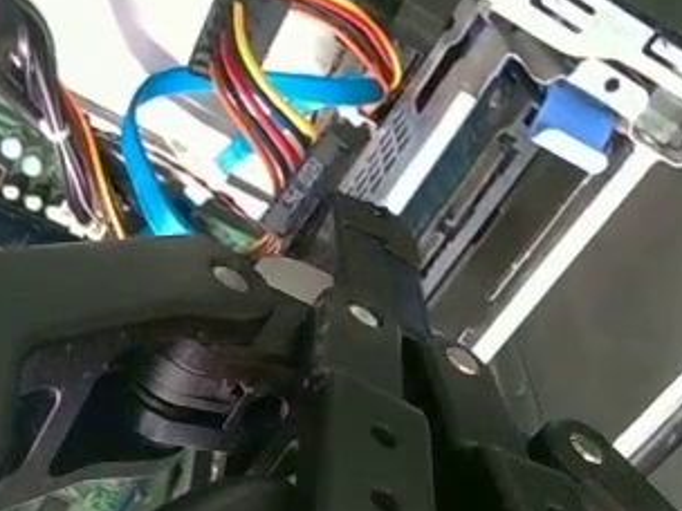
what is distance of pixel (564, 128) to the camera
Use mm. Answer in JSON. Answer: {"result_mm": 185}
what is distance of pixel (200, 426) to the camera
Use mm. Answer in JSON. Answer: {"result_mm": 107}
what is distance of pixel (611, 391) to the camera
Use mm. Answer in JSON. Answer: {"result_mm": 270}
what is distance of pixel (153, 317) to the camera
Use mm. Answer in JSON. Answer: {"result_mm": 98}
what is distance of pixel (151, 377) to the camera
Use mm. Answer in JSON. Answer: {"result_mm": 105}
